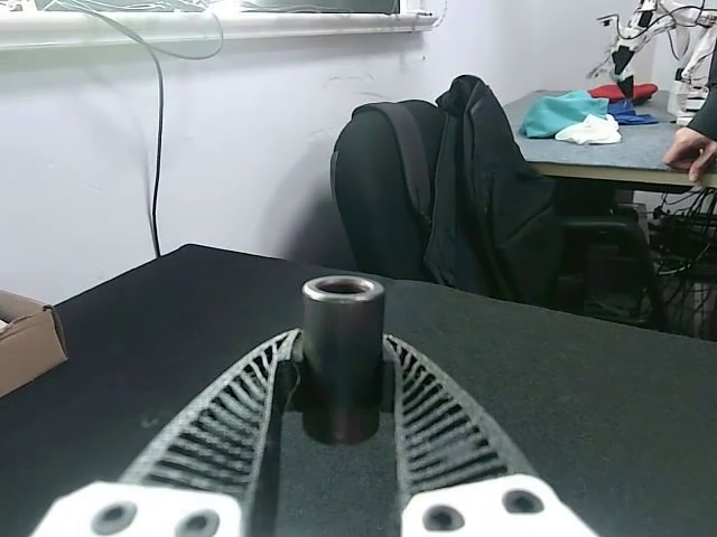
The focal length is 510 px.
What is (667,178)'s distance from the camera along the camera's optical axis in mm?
1024

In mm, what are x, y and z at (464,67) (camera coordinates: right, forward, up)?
(348, 1593, 603)

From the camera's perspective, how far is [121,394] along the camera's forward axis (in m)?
0.452

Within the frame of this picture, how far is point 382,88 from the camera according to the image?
47.93 inches

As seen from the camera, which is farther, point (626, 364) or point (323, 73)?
point (323, 73)

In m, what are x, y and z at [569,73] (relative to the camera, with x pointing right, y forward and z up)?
(0.932, 2.197, 0.806)

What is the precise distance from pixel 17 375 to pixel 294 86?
2.213 feet

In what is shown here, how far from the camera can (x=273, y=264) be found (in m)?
0.674

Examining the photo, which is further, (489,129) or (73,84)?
(489,129)

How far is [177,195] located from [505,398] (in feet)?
1.833

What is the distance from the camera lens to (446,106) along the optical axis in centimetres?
101.2

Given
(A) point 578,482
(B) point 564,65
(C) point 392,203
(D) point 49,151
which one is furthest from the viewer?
(B) point 564,65

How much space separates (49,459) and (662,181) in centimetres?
111.6

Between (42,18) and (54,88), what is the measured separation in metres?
0.084

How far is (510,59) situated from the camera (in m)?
1.946

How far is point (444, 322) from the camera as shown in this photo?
538 millimetres

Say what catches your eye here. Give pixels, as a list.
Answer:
- sleeve (342, 357)

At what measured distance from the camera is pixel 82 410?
1.432ft
